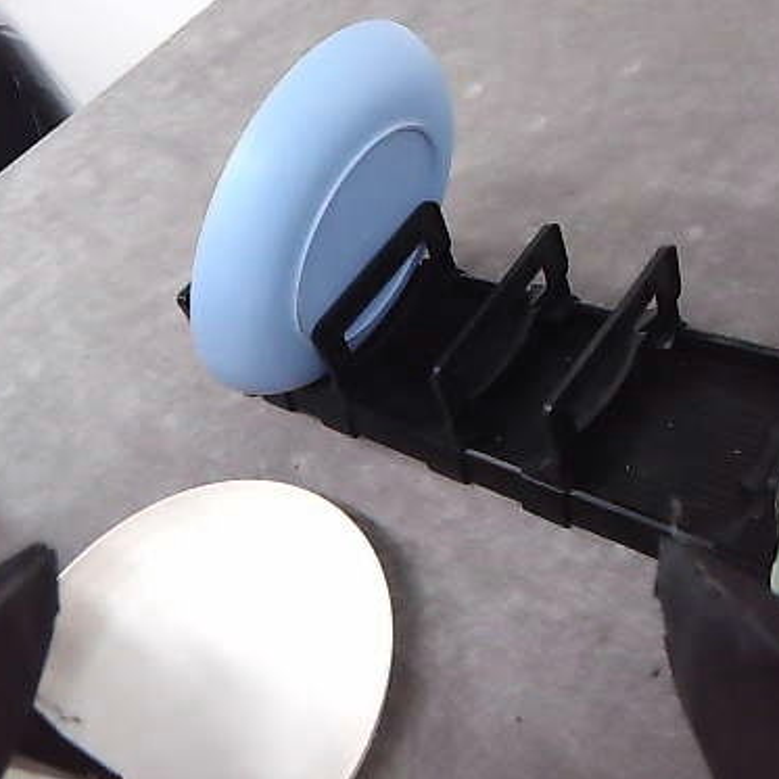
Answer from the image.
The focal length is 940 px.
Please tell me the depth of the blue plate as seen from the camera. It's 420 mm away.
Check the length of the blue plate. I'd say 186 mm.
